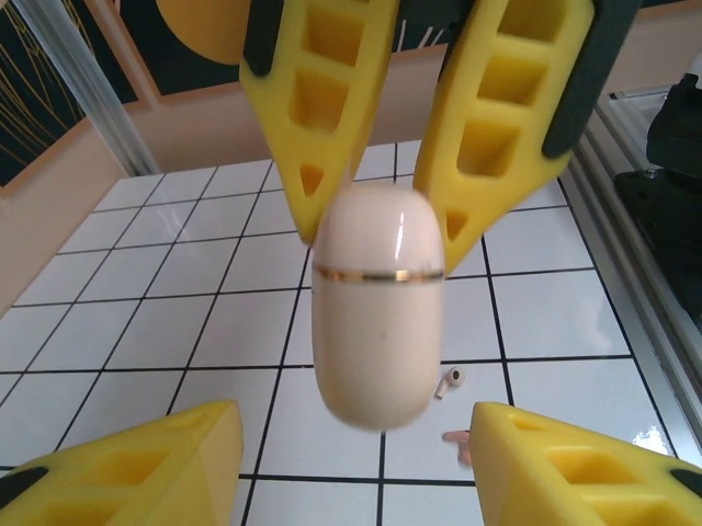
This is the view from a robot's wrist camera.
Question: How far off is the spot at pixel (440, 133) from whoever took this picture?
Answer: roughly 82 mm

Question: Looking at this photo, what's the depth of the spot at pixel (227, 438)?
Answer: roughly 85 mm

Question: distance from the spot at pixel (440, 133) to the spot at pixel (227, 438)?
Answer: roughly 72 mm

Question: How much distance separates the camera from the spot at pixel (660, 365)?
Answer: roughly 334 mm

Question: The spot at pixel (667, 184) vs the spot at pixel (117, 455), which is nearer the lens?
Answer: the spot at pixel (117, 455)

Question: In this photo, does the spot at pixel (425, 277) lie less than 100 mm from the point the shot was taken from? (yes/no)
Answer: yes

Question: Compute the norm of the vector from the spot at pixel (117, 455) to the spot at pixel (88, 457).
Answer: roughly 4 mm

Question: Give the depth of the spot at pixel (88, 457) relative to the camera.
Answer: roughly 67 mm

